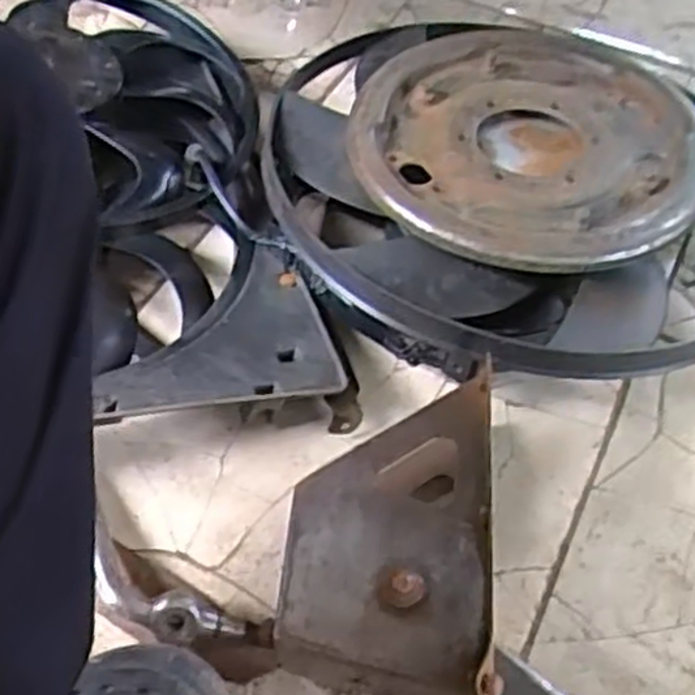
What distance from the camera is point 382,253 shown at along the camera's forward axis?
0.66m

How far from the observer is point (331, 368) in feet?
2.22

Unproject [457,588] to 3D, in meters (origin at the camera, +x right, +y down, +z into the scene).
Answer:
(0.068, 0.151, 0.553)

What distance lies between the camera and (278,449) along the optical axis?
68.7cm

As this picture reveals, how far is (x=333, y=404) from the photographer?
0.67m

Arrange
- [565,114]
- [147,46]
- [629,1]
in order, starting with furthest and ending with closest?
[629,1], [147,46], [565,114]

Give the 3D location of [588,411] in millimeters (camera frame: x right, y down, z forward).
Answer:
(190, 50, 699)

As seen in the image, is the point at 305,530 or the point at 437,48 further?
the point at 437,48

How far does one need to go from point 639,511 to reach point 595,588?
71mm

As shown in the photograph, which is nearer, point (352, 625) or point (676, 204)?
point (352, 625)

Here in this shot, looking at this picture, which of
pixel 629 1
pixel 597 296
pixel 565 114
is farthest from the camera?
pixel 629 1

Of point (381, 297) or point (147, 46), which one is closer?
point (381, 297)

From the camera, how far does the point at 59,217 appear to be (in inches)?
12.91

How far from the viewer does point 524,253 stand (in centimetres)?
62.9

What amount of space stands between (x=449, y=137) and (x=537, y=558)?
331 millimetres

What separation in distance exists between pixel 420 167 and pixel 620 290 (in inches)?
7.02

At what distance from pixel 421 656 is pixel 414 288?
0.854ft

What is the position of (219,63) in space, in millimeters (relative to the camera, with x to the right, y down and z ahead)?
(-119, -265, 832)

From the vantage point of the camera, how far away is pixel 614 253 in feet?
2.05

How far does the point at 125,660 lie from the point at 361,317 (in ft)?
0.96

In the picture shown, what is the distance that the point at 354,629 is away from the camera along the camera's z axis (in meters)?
0.54

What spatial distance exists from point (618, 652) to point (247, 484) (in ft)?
0.94

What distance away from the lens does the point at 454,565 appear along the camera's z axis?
561mm
